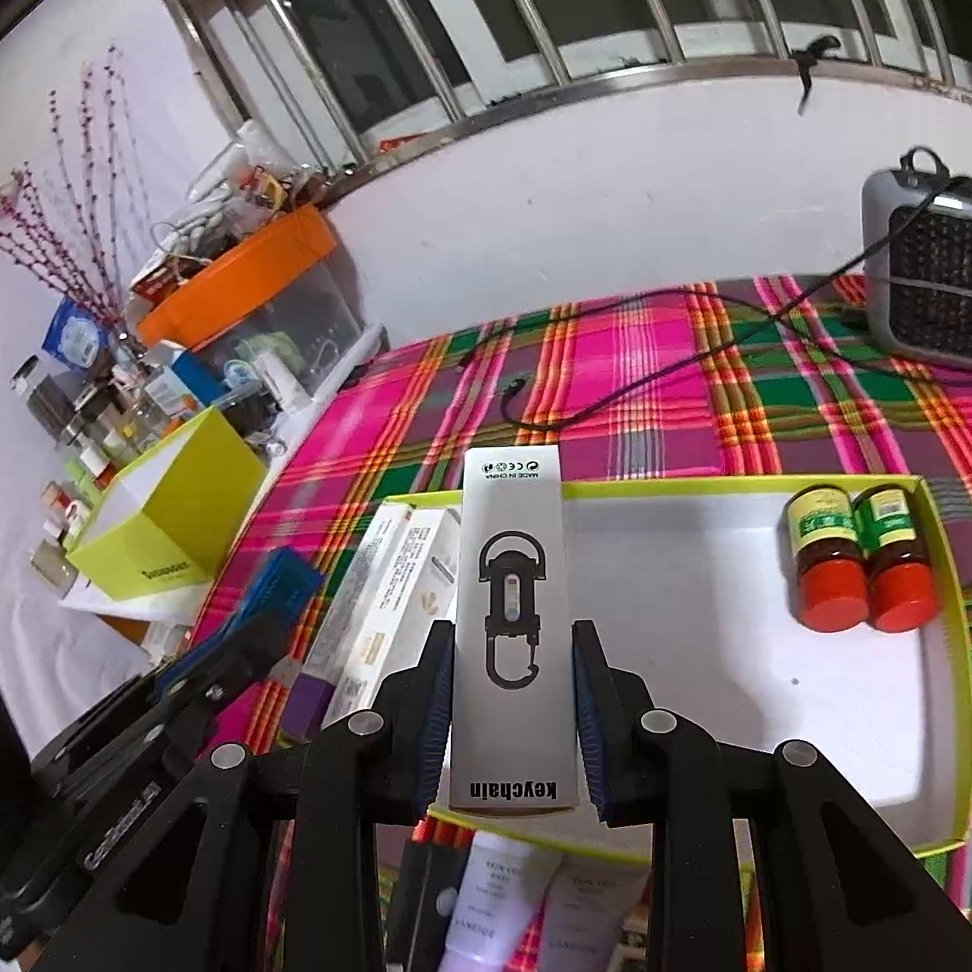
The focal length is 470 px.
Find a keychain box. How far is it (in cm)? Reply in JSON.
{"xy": [514, 761], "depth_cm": 9.5}
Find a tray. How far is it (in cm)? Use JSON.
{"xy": [682, 567], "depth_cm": 20.1}
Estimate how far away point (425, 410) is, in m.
0.390
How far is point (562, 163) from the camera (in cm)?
44.7
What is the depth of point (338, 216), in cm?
52.5
